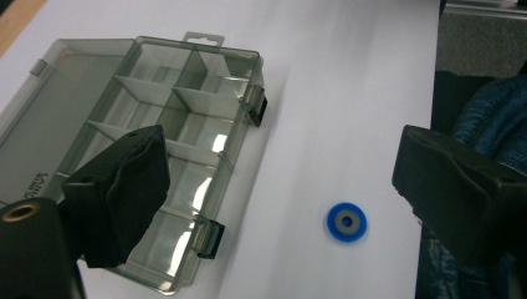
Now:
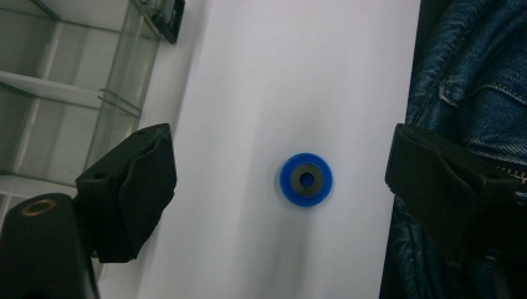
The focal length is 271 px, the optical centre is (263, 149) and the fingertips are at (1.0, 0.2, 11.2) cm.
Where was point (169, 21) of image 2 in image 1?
[259, 113]
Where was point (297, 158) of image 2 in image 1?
[340, 206]
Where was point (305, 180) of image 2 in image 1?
[346, 222]
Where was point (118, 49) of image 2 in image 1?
[231, 130]
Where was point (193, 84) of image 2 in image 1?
[268, 152]
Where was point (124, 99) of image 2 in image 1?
[229, 159]
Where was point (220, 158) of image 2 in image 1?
[283, 204]
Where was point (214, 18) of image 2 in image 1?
[285, 111]
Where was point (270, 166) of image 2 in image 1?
[319, 211]
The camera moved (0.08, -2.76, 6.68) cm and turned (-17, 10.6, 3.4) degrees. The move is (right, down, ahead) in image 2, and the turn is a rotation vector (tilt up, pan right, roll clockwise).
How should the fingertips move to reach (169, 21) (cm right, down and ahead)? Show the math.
In image 1: (259, 113)
Lens distortion: small
Without the rotation = (259, 113) rotated by (17, -10.6, -3.4) degrees = (200, 25)
Disparity in x = 200 − 169 = 31 px
Pixels from centre = 200 − 263 = -63 px
Depth = (focal length × move right − pixels from centre × move ahead) / disparity = (271 × 0.08 − (-63) × 6.68) / 31 = (21.68 − (-420.84)) / 31 = 442.52 / 31 = 14.3 cm
Right of the camera = (x − centre x) × depth / focal length = (169 − 263) × 14.3 / 271 = -5.0 cm
Down from the camera = (y − centre y) × depth / focal length = (21 − 149) × 14.3 / 271 = -6.8 cm
From the fingertips = (right, down, depth) − fingertips = (-5.0, -6.8, 14.3) − (1.0, 0.2, 11.2) = (-6.0, -7.0, 3.1) cm
Between the fingers? no
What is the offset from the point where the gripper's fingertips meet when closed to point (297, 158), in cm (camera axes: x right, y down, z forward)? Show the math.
In image 1: (340, 206)
Lens distortion: small
Without the rotation = (340, 206) rotated by (17, -10.6, -3.4) degrees = (288, 121)
Disparity in y = 121 − 158 = -37 px
Pixels from centre = 121 − 149 = -28 px
Depth = (focal length × move down − pixels from centre × move ahead) / disparity = (271 × (-2.76) − (-28) × 6.68) / (-37) = (-747.96 − (-187.04)) / (-37) = -560.92 / (-37) = 15.2 cm
Right of the camera = (x − centre x) × depth / focal length = (297 − 263) × 15.2 / 271 = 1.9 cm
Down from the camera = (y − centre y) × depth / focal length = (158 − 149) × 15.2 / 271 = 0.5 cm
From the fingertips = (right, down, depth) − fingertips = (1.9, 0.5, 15.2) − (1.0, 0.2, 11.2) = (0.9, 0.3, 4.0) cm
Between the fingers? no
